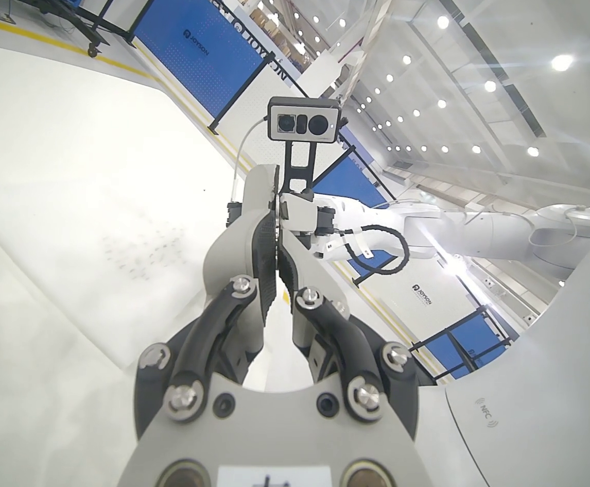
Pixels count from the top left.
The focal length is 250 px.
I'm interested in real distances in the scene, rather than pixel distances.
As the crow flies, pixel (x=296, y=40) to pixel (x=85, y=63) is 17 ft.
As the crow flies, pixel (x=54, y=298) to pixel (x=385, y=68) is 22 ft.
As the crow flies, pixel (x=66, y=276) to pixel (x=153, y=42) is 12 ft.
The picture puts pixel (x=385, y=68) at a depth of 17 ft.
The scene depth at pixel (x=296, y=40) is 17 ft.
From the look of it, pixel (x=85, y=63) is 5 ft from the camera.
Out of pixel (x=402, y=102) and pixel (x=54, y=298), the one further from the camera is pixel (x=402, y=102).
From where the picture was taken, pixel (x=153, y=42) is about 9 ft away.
